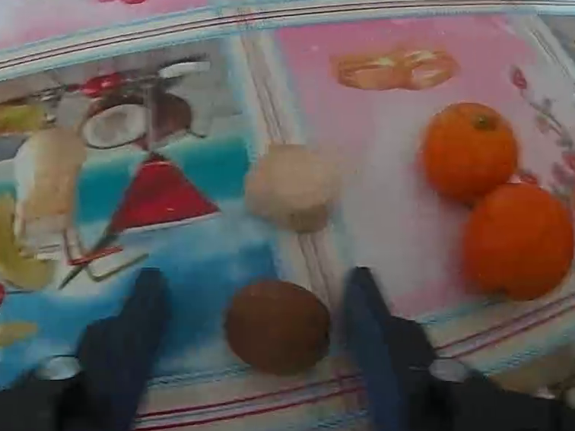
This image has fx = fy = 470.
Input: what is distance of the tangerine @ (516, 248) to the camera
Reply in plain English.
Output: That's 10.4 cm.
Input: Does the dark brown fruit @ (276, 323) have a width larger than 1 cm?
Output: yes
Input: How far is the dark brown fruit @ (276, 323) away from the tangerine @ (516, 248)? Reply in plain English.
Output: It's about 6.3 cm.
